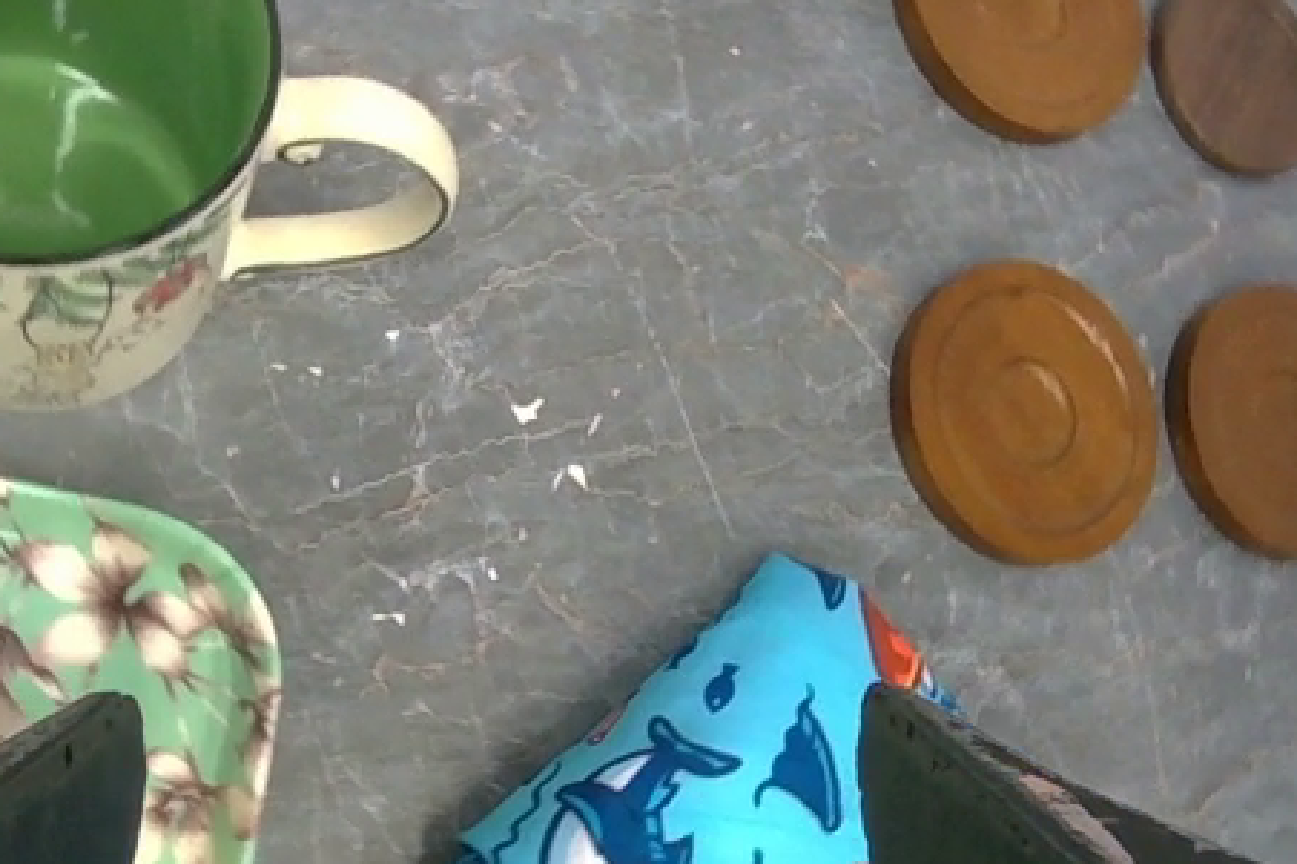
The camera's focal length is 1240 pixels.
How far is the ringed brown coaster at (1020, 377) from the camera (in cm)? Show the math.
Physical size ≈ 10.6 cm
Edges: (987, 265), (1060, 560)
Size in pixels = sqrt((1060 - 987)^2 + (560 - 265)^2) = 304 px
Distance = focal length * physical size / size in pixels = 1240 * 10.6 / 304 = 43.2 cm
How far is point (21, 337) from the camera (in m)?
0.266
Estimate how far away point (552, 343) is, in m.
0.385
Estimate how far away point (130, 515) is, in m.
0.316
